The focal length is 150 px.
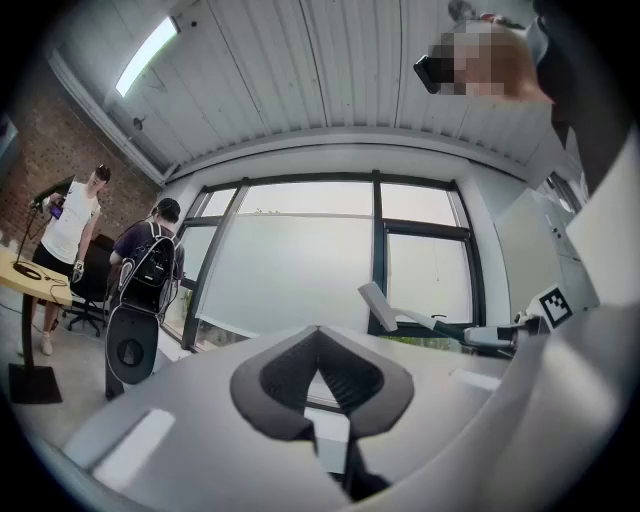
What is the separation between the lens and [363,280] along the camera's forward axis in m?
1.09

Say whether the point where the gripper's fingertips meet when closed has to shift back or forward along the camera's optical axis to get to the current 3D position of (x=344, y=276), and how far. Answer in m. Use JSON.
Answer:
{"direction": "forward", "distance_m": 1.015}

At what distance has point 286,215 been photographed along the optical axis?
4.711 feet

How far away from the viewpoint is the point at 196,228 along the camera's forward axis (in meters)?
1.58

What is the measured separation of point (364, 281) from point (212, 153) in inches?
97.99

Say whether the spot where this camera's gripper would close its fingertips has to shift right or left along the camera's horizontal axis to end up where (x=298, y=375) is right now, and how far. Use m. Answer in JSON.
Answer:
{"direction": "left", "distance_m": 0.022}

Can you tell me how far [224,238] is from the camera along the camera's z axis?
4.740 ft

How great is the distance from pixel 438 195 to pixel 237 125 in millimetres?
2430

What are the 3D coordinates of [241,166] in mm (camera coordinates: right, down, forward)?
(-997, -1133, 1597)

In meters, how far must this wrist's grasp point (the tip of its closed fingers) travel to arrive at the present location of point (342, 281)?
1.02

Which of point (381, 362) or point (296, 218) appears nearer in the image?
point (381, 362)

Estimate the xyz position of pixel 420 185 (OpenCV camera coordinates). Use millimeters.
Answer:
(1070, -775, 1377)

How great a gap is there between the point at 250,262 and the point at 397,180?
170.1cm

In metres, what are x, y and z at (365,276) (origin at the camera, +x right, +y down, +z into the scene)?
(0.329, 0.146, 1.100)

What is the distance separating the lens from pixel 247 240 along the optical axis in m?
1.40

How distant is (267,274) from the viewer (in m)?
1.22

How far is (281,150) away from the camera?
1.44m

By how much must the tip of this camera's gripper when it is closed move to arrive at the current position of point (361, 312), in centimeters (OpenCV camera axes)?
(27.3, 33.6, 89.8)

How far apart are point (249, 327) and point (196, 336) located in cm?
72.5

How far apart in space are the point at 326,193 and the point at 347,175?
1.071 ft

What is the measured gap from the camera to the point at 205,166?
1.65 meters

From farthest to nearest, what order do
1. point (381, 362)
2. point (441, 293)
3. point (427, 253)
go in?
point (427, 253) > point (441, 293) > point (381, 362)

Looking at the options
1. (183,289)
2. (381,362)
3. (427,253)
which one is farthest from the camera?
(183,289)

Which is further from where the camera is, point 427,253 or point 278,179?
point 278,179

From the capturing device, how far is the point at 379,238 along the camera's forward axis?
3.607 feet

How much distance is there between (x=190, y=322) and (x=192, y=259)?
2.302 ft

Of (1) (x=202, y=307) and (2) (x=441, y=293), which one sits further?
(1) (x=202, y=307)
